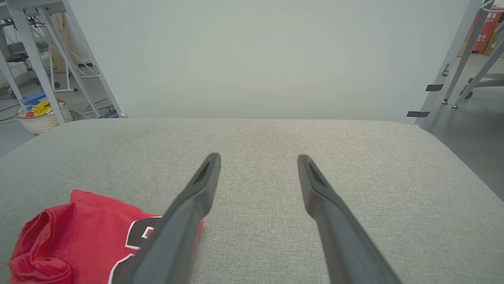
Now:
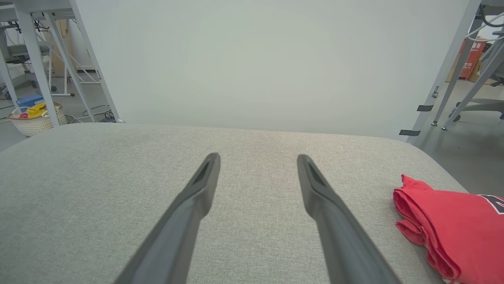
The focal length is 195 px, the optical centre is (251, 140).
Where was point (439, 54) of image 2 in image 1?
[449, 29]
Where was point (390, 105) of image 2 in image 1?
[397, 86]
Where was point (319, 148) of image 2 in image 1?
[321, 135]
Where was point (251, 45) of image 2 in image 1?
[248, 30]
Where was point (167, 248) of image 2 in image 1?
on the gripper
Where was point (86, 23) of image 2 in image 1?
[79, 17]
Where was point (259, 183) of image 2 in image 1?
[259, 175]
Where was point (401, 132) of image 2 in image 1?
[408, 114]
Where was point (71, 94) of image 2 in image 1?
[74, 89]
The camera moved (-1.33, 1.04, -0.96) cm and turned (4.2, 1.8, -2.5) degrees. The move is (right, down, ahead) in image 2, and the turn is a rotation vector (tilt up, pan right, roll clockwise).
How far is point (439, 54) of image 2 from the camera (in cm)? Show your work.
Match in image 1: (449, 29)
Lens distortion: too large to triangulate
Depth by eye ≈ 52.5 cm
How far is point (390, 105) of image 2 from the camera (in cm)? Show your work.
Match in image 1: (397, 86)
Lens distortion: small
Without the rotation = (397, 86) rotated by (-4.2, -1.8, 2.5) degrees = (387, 108)
Shift in x = 387 - 390 = -3 px, too small to triangulate
Depth by eye ≈ 62.8 cm
